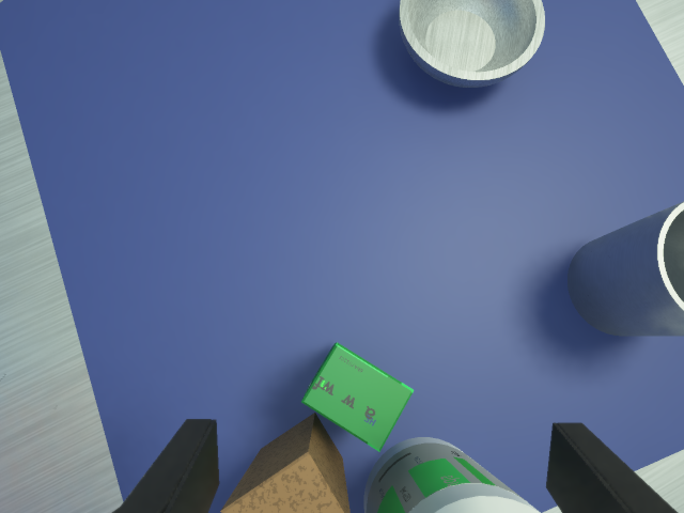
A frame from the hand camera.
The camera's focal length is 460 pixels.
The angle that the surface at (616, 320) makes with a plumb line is 1 degree.
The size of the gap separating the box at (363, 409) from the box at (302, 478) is 1 cm.
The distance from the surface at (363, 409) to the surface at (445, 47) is 21 cm.
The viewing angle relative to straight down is 11 degrees.
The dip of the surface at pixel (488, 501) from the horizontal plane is 59 degrees.
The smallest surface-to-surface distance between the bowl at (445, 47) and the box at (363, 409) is 15 cm.
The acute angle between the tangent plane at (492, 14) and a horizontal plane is 38 degrees.
